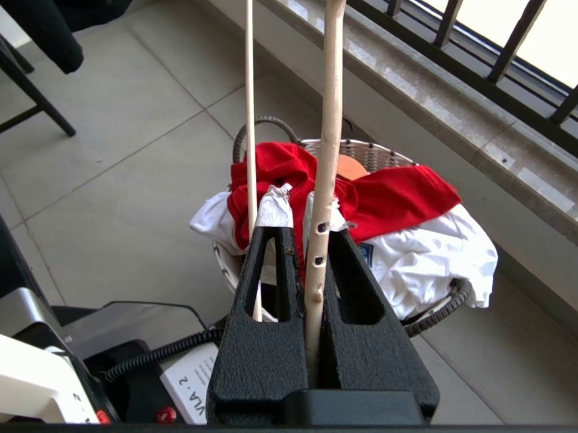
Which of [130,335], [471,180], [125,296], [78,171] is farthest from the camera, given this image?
[78,171]

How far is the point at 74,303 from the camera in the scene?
93.1 centimetres

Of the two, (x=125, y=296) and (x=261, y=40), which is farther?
(x=261, y=40)

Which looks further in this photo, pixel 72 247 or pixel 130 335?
pixel 72 247

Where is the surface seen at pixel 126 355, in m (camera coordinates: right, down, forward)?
(-0.265, 0.227, 0.621)

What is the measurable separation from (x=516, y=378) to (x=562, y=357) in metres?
0.102

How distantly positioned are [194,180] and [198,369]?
1.934ft

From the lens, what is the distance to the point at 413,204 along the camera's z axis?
570 millimetres

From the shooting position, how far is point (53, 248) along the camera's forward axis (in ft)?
3.296

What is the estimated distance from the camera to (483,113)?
2.466 feet

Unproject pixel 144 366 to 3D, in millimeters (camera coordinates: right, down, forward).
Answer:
(-228, 239, 605)

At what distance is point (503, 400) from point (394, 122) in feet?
1.968

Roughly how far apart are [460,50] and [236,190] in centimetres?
52.4

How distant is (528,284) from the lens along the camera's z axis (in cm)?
84.0

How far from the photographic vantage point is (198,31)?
1.341 meters

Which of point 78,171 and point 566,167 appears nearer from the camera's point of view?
point 566,167

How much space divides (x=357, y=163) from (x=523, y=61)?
0.357m

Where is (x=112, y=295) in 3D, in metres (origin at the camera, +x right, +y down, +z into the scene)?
(-0.434, 0.195, 0.936)

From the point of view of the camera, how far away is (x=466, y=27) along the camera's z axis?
0.758 meters

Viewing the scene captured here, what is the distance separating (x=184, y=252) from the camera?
97.5cm

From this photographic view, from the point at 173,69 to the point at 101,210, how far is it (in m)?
0.534

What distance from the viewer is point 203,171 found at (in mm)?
1076

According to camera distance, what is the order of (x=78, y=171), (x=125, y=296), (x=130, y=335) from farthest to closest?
(x=78, y=171)
(x=125, y=296)
(x=130, y=335)
